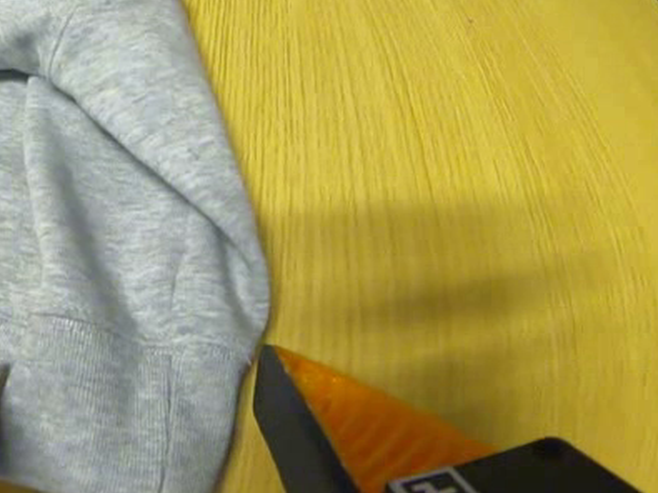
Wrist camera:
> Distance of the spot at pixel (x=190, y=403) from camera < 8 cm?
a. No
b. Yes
a. No
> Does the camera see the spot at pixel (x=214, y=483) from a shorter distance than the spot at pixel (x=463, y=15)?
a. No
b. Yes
b. Yes
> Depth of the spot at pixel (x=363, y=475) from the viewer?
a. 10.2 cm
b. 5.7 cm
a. 10.2 cm
